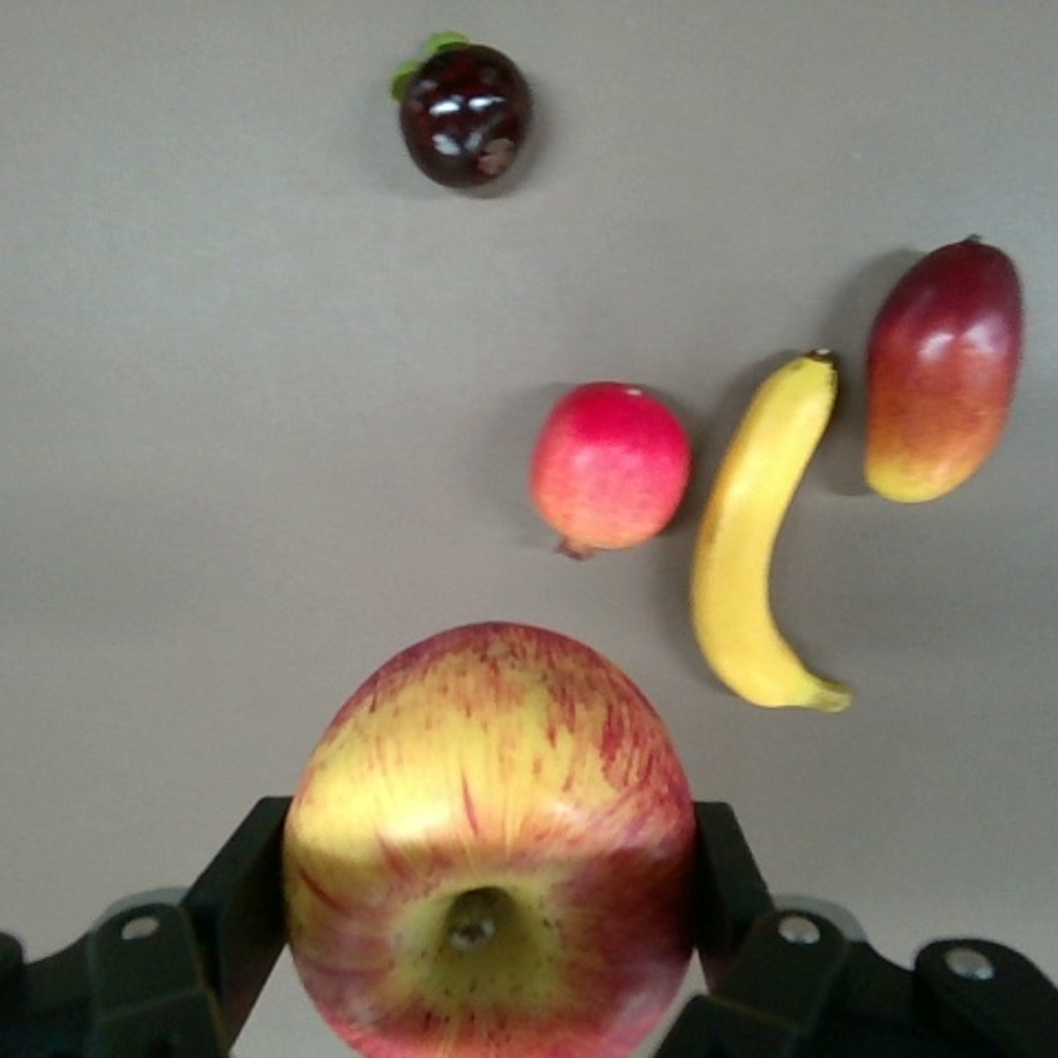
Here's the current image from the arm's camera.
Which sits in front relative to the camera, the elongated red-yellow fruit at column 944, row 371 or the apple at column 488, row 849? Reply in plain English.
Of the elongated red-yellow fruit at column 944, row 371 and the apple at column 488, row 849, the lower depth value goes to the apple.

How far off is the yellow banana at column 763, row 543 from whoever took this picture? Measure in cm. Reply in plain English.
The estimated depth of the yellow banana at column 763, row 543 from the camera is 42.5 cm.

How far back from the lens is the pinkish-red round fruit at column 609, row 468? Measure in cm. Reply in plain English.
Measured from the camera, the pinkish-red round fruit at column 609, row 468 is 38.3 cm away.

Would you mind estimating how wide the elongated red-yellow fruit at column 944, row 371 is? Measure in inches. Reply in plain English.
Edge to edge, the elongated red-yellow fruit at column 944, row 371 spans 2.6 in.

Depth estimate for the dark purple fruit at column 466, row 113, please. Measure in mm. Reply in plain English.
Measured from the camera, the dark purple fruit at column 466, row 113 is 370 mm away.

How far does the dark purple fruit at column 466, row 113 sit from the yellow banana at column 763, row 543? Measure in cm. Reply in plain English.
The real-world distance between the yellow banana at column 763, row 543 and the dark purple fruit at column 466, row 113 is approximately 24.2 cm.

